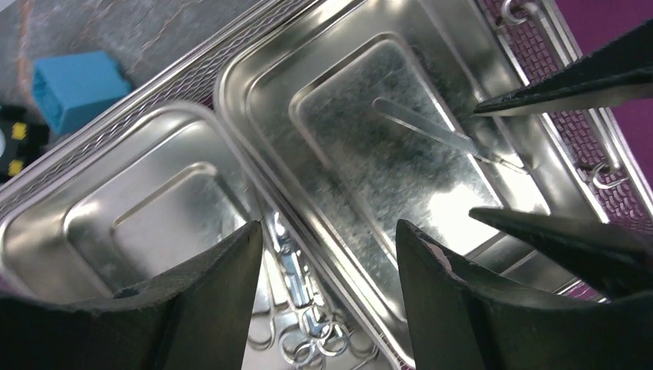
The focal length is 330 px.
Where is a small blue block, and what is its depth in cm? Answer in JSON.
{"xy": [80, 85], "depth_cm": 20.4}
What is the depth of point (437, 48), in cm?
23.4
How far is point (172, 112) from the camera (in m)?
0.191
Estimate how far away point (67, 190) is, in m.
0.216
